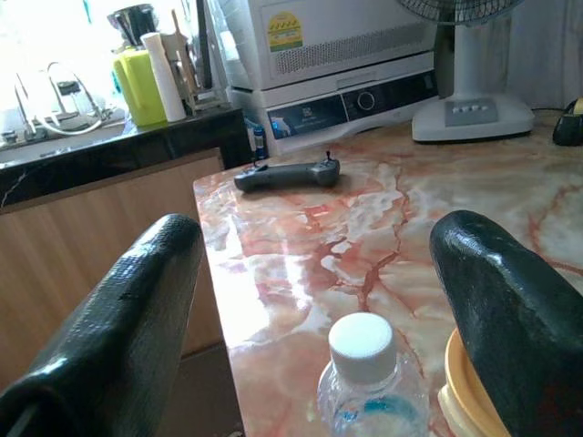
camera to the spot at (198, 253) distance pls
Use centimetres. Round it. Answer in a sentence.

The distance between the lens and the spot at (198, 253) is 10cm.

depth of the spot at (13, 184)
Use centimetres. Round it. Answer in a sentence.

Measured from the camera, the spot at (13, 184) is 95cm away.

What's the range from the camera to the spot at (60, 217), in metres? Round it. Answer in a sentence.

Seen from the camera, the spot at (60, 217) lies at a depth of 1.02m.

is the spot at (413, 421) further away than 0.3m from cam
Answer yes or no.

No.

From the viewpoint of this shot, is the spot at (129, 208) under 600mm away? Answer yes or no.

No.

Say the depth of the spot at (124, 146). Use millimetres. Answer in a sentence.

Seen from the camera, the spot at (124, 146) lies at a depth of 1006mm.

